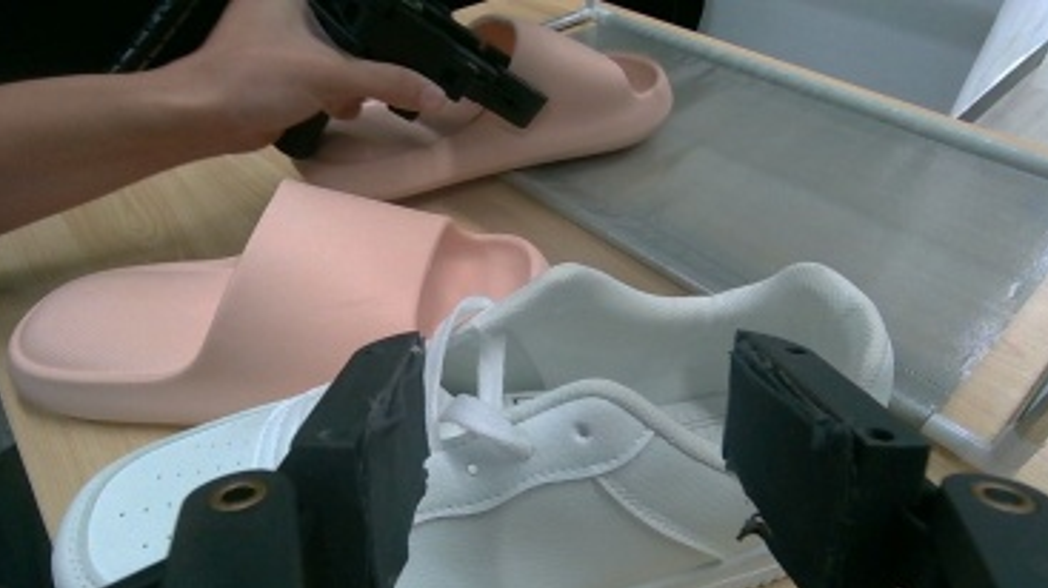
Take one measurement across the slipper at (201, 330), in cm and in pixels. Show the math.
True span ≈ 20.7 cm
Edges: (40, 406), (441, 217)
Span in the image = √((441 − 40)² + (406 − 217)²) = 443 px
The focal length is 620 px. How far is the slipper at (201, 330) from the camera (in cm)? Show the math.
Depth = focal length × true span ÷ span in the image = 620 × 20.7 ÷ 443 = 29.0 cm
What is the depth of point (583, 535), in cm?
17.1
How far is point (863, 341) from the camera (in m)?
0.179
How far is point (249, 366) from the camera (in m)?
0.256
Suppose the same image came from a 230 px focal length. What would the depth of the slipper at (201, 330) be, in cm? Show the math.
Depth = focal length × true span ÷ span in the image = 230 × 20.7 ÷ 443 = 10.7 cm
